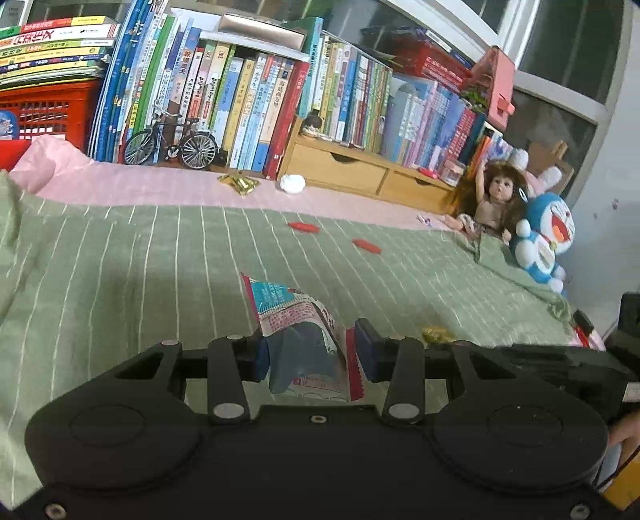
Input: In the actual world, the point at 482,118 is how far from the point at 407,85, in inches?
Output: 10.8 in
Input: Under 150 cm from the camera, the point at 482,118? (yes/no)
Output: yes
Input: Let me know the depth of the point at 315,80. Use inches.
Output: 20.9 in
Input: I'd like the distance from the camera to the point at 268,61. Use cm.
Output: 44.6 cm
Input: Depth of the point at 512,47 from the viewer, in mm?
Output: 704 mm
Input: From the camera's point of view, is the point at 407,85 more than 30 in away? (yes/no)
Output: no
